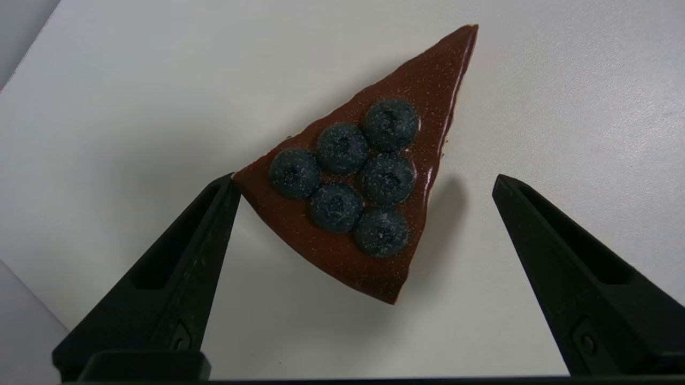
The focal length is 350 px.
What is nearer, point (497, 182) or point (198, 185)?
point (497, 182)

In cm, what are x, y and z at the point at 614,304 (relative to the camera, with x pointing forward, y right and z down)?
(6.9, 5.6, 2.3)

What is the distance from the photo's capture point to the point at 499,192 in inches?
4.71

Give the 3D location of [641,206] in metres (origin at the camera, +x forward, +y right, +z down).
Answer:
(0.140, 0.124, 0.007)

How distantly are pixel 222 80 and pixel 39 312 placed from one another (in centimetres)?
17.1

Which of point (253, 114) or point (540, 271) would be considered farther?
point (253, 114)

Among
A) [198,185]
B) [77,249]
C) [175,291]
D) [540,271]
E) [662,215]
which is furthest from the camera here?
[77,249]

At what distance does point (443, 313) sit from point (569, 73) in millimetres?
116

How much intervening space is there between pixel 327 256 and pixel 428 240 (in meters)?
0.06

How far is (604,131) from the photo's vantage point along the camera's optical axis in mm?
139

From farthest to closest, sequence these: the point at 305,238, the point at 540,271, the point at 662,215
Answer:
the point at 662,215
the point at 305,238
the point at 540,271

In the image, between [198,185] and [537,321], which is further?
[198,185]

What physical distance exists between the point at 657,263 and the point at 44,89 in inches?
12.20

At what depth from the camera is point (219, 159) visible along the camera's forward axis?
17.4 cm

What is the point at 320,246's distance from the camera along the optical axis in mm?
117

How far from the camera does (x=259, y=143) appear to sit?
16.9cm

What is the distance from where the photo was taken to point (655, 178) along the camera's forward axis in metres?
0.14

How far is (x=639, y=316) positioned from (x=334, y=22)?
14.6cm

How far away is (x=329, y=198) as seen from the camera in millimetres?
110

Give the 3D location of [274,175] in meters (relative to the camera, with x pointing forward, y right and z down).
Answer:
(0.113, -0.021, -0.005)

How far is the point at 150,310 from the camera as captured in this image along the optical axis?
68mm

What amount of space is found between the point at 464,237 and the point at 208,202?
11.0 cm

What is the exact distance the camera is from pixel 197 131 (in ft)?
0.57
